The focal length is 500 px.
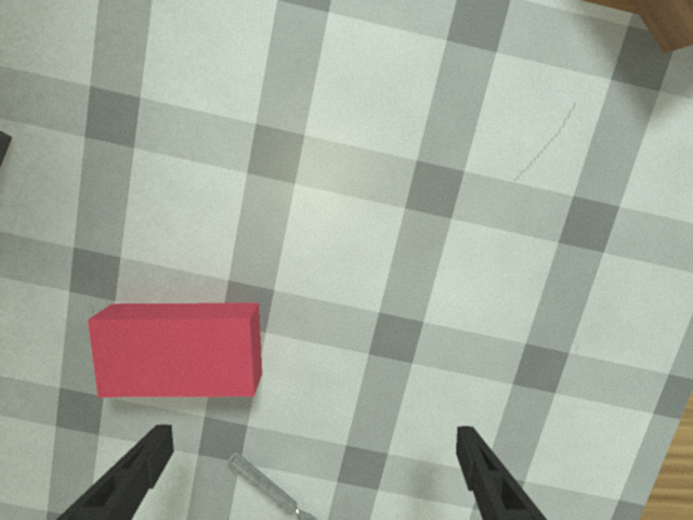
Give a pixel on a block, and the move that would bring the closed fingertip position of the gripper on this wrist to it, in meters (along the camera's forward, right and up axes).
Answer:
(177, 350), offset (0.016, -0.046, 0.023)

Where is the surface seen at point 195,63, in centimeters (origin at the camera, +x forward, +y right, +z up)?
(15.9, -4.8, 6.2)

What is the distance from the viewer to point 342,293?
6.92 inches

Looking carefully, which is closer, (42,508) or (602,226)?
(602,226)

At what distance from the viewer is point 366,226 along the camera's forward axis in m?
0.17

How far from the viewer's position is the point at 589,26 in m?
0.16

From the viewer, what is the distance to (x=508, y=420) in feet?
0.61

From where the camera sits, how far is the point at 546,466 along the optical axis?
0.625 ft

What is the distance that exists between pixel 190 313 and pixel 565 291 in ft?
0.42

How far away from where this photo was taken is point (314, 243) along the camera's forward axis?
172 millimetres

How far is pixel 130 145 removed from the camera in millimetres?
165

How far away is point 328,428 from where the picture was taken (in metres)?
0.19

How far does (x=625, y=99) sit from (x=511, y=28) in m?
0.04

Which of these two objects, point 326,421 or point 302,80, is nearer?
point 302,80

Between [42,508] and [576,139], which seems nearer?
[576,139]

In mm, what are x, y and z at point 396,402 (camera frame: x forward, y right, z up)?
(185, 19, -53)

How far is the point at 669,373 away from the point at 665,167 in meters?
0.07

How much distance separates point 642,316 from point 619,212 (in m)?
0.04
